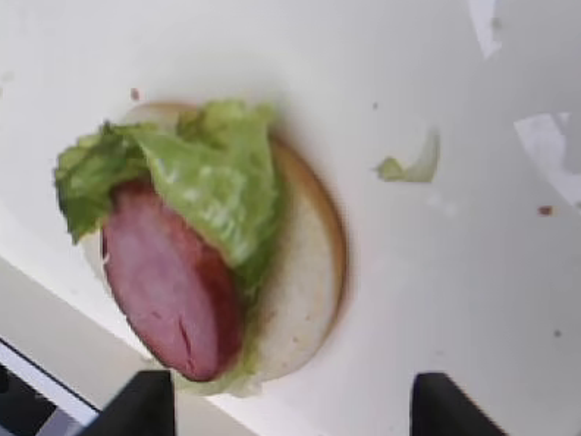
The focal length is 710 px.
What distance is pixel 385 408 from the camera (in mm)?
222

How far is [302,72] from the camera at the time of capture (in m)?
0.18

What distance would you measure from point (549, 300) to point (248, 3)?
0.349ft

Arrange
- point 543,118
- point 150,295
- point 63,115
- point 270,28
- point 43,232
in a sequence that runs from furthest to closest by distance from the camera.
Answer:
point 43,232 → point 63,115 → point 150,295 → point 270,28 → point 543,118

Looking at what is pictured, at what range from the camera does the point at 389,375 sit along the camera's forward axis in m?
0.21

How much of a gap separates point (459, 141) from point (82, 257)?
0.498 ft

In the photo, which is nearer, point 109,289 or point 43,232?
point 109,289

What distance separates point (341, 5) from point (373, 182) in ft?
0.15

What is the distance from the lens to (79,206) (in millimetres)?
179

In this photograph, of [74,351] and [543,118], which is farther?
[74,351]

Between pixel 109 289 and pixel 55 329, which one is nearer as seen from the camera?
pixel 109 289

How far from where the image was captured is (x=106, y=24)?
8.26 inches

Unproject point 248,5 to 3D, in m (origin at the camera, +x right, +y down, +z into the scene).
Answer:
(-0.011, -0.054, 0.184)

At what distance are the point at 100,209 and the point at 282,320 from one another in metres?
0.06

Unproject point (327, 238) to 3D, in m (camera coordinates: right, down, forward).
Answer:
(0.010, 0.006, 0.191)

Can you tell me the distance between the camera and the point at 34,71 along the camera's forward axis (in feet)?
0.77

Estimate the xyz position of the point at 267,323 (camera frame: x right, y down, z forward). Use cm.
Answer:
(-0.7, 3.2, 21.3)

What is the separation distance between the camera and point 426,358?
0.20m

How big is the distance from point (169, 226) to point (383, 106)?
6.2 cm

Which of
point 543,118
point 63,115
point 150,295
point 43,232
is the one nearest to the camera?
point 543,118

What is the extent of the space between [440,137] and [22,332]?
0.18 metres

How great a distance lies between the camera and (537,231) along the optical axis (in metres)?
0.17

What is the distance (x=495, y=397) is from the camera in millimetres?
200
